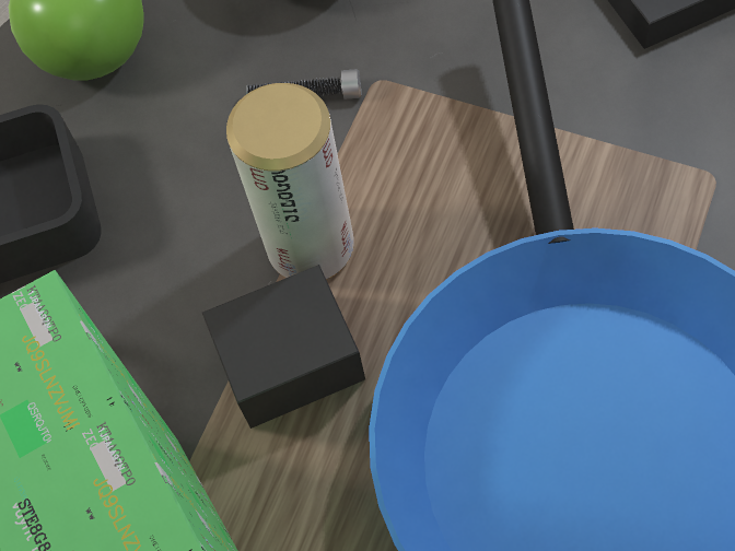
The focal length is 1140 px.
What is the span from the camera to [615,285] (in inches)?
25.46

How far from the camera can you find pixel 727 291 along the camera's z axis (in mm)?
617

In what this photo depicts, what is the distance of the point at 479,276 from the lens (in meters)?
0.632

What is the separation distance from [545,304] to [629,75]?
17.8cm

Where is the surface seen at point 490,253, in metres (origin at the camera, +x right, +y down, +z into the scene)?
(0.068, -0.012, 0.630)

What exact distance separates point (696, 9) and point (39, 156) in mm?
432

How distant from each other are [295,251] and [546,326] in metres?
0.149

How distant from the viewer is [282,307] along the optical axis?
629mm

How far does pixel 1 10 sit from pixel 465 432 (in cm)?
122.1

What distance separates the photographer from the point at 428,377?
0.630 metres

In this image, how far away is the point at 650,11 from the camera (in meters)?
0.721

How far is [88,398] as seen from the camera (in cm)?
43.0

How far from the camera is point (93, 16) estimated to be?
707mm

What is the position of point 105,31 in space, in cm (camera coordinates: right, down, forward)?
(-16.3, -15.2, 71.3)

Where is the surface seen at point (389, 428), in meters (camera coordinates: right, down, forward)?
(0.012, 0.080, 0.601)

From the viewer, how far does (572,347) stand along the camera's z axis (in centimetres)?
64.5
